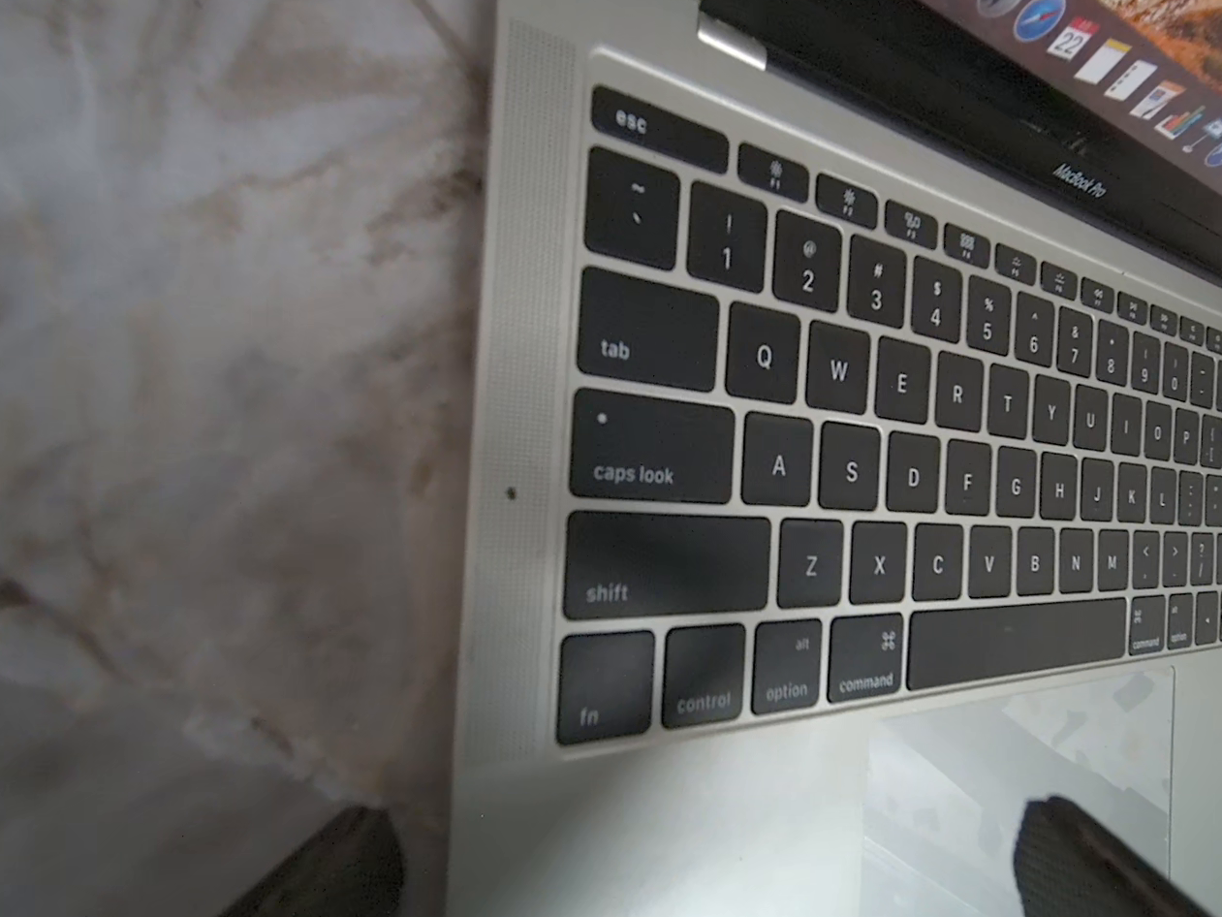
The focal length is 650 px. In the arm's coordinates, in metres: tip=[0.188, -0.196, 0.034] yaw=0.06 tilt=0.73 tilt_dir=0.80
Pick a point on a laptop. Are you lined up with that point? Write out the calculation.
Laptop: pixel (914, 222)
Where the gripper would land if lowered straight down: (649, 783)
Offset right in the image ~ 0.063 m
Offset up in the image ~ 0.098 m
Image right, in the arm's axes = (cos(yaw), sin(yaw)) = (cos(0.06), sin(0.06)) = (0.998, 0.060)
Image up, in the arm's axes = (-sin(yaw), cos(yaw)) = (-0.060, 0.998)
Move = offset right * image right + offset up * image up = 0.063 * (0.998, 0.060) + 0.098 * (-0.060, 0.998) = (0.057, 0.102) m
Goal = tip + move = (0.188, -0.196) + (0.057, 0.102) = (0.245, -0.094) m
Distance to move = sqrt(0.057**2 + 0.102**2) = 0.117 m
Lined up (within 0.02 m)? 0.117 >= 0.02, so no
